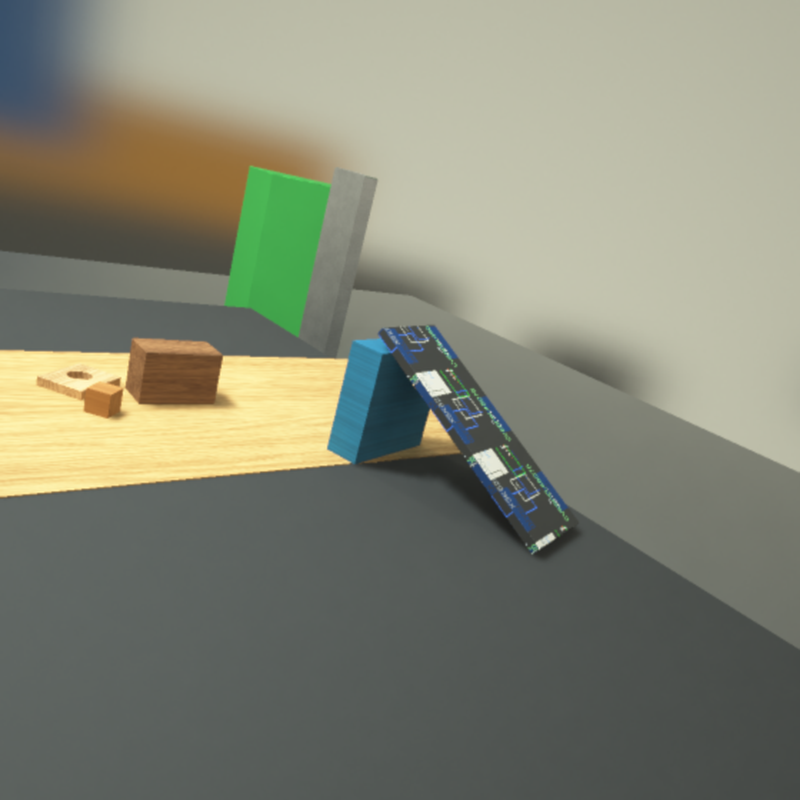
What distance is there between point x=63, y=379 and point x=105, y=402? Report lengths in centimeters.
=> 7.3 cm
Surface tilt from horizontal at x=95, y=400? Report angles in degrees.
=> 90 degrees
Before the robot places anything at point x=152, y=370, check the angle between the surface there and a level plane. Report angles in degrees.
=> 89 degrees
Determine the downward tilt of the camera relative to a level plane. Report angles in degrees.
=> 17 degrees
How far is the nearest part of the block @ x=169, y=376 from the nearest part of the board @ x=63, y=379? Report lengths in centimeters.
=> 0.8 cm
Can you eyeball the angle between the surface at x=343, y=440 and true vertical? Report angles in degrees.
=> 0 degrees
